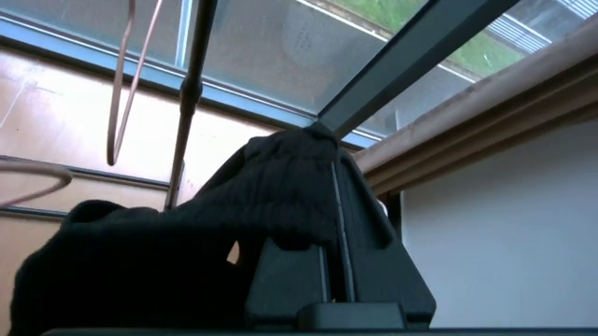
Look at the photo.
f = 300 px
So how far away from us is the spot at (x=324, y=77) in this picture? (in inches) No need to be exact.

about 51 in

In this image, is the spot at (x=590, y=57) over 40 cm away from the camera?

yes

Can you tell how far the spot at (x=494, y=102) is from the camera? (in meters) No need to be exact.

about 0.89 m

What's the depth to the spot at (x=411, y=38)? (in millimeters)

about 985 mm

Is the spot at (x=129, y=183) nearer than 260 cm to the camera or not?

yes

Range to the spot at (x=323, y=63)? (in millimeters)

about 1207 mm

